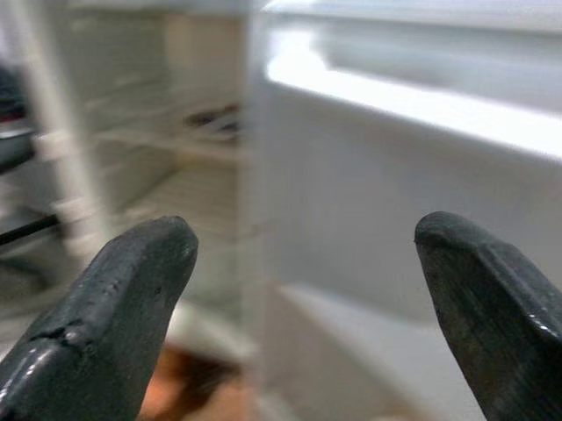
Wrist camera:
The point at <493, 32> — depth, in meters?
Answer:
The point at <493, 32> sits about 0.221 meters away.
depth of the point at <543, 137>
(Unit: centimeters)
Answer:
17.0 centimeters, roughly.
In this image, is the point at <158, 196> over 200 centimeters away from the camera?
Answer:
No.
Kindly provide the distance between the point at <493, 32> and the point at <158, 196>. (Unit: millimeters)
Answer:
Roughly 726 millimeters in a straight line.
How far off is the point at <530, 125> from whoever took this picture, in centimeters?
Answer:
Estimated at 17.5 centimeters.
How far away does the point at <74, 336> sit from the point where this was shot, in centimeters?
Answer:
About 5.5 centimeters.
